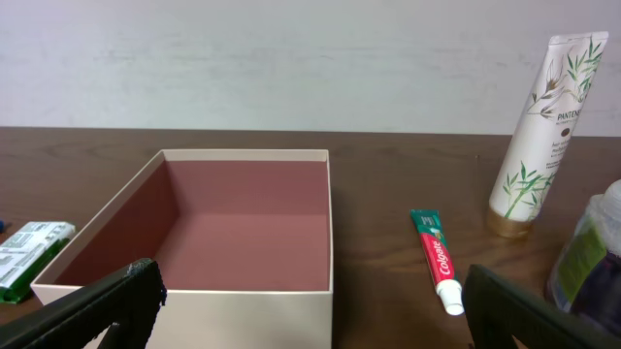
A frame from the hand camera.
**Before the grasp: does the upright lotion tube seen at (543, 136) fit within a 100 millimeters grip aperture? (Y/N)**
Y.

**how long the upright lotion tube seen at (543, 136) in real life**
209 millimeters.

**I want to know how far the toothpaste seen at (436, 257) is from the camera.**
305 millimeters.

